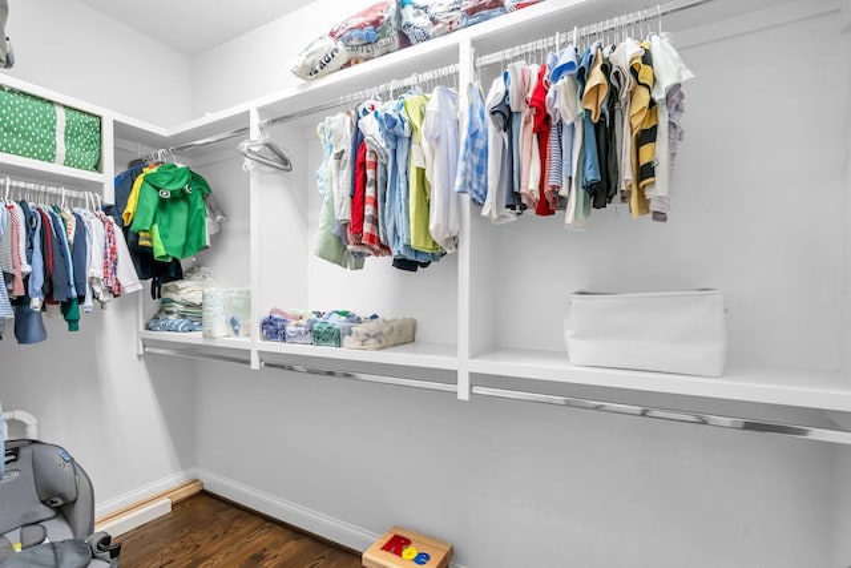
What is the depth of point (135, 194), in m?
2.07
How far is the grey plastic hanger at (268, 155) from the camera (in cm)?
191.8
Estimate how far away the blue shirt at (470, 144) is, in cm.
130.9
